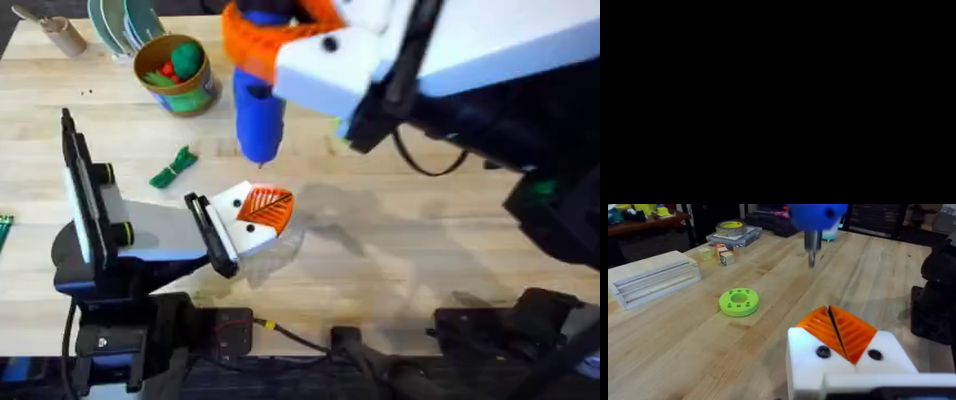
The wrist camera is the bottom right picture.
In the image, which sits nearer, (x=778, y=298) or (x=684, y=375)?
(x=684, y=375)

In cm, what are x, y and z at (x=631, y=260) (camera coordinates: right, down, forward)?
(-188.0, -55.0, 249.8)

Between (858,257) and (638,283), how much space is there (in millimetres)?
648

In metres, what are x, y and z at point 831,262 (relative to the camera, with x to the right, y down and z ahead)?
(0.169, -0.136, 0.652)

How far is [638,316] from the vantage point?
0.41 meters

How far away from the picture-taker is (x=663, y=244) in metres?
2.92

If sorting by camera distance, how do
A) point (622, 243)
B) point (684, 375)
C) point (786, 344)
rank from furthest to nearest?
point (622, 243)
point (786, 344)
point (684, 375)

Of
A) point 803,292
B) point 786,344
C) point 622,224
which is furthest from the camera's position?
point 622,224

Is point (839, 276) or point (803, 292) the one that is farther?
point (839, 276)

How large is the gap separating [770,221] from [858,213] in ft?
4.00

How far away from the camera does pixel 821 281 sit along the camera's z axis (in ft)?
1.80

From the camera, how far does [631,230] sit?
3.912 feet

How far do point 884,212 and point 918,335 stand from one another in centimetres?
156.4

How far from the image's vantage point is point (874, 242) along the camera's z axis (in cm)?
81.1

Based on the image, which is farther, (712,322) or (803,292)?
(803,292)

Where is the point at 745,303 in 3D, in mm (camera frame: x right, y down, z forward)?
(-75, 0, 428)

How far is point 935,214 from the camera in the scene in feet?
5.08

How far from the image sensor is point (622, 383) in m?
0.30

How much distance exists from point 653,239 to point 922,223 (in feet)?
11.43

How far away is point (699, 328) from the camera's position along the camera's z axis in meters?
0.39

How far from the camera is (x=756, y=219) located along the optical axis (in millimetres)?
851

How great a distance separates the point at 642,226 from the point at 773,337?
1308mm

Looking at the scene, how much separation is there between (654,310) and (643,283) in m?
0.08
